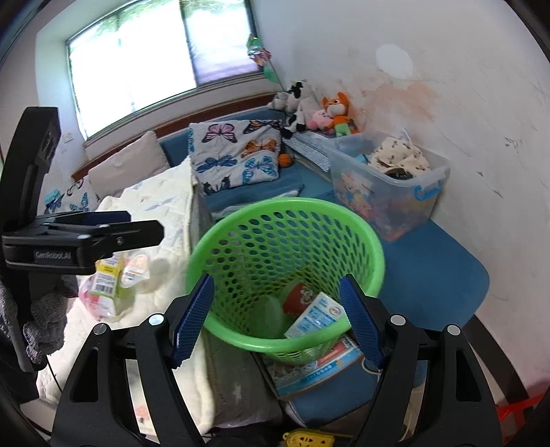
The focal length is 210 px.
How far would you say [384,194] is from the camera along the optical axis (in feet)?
1.844

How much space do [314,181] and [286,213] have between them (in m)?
0.720

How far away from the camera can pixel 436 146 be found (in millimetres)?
561

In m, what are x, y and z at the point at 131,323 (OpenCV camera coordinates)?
(-0.201, 0.140, 0.218)

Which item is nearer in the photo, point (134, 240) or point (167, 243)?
point (134, 240)

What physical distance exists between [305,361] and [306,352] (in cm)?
10.3

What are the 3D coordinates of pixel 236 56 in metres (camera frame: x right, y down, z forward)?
(-0.397, -1.631, 1.600)

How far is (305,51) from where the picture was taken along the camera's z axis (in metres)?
1.026

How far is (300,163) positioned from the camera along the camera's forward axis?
1281 millimetres

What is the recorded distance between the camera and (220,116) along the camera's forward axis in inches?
57.65

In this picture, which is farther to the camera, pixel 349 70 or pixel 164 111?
pixel 164 111

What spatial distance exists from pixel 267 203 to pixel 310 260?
0.489 feet

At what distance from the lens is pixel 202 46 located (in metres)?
1.437

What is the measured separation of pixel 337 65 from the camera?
0.856 m

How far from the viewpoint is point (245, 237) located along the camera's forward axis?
15.24 inches

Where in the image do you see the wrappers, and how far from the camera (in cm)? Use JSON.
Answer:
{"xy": [113, 275], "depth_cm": 23.7}

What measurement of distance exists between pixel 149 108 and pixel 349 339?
7.308ft

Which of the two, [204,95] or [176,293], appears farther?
[204,95]
